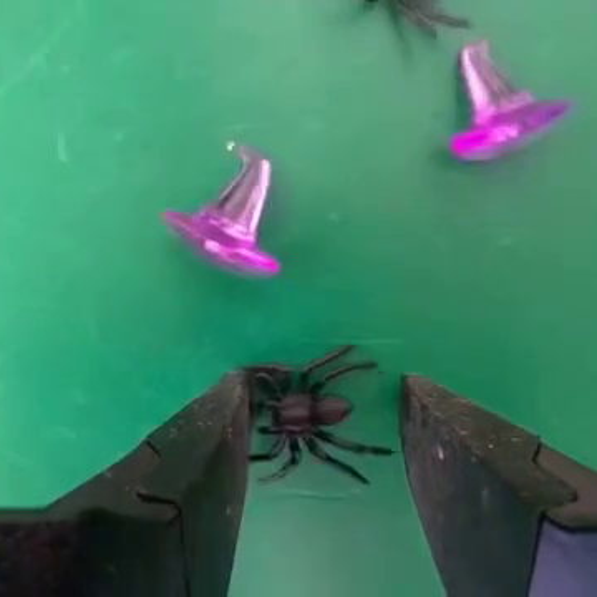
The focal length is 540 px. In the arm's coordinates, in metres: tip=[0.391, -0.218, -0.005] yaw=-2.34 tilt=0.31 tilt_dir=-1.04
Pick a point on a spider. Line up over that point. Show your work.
Spider: at (307, 408)
Where the gripper would land: (326, 396)
Offset right in the image ≈ -0.005 m
Offset up in the image ≈ -0.001 m
Image right, in the arm's axes = (cos(yaw), sin(yaw)) = (cos(-2.34), sin(-2.34)) = (-0.696, -0.718)
Image up, in the arm's axes = (-sin(yaw), cos(yaw)) = (0.718, -0.696)
Move = offset right × image right + offset up × image up = -0.005 × (-0.696, -0.718) + (-0.001) × (0.718, -0.696) = (0.003, 0.004) m
Goal = tip + move = (0.391, -0.218) + (0.003, 0.004) = (0.394, -0.214) m
Distance to move = √(0.003² + 0.004²) = 0.005 m
Lined up before moving (within 0.02 m)? 0.005 < 0.02, so yes
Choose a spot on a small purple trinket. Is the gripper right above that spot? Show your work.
Small purple trinket: at (513, 118)
Where the gripper would land: (326, 396)
Offset right in the image ≈ 0.033 m
Offset up in the image ≈ 0.055 m
Image right, in the arm's axes = (cos(yaw), sin(yaw)) = (cos(-2.34), sin(-2.34)) = (-0.696, -0.718)
Image up, in the arm's axes = (-sin(yaw), cos(yaw)) = (0.718, -0.696)
Move = offset right × image right + offset up × image up = 0.033 × (-0.696, -0.718) + 0.055 × (0.718, -0.696) = (0.017, -0.062) m
Goal = tip + move = (0.391, -0.218) + (0.017, -0.062) = (0.408, -0.280) m
Distance to move = √(0.017² + (-0.062)²) = 0.064 m
Lined up (within 0.02 m)? 0.064 ≥ 0.02, so no
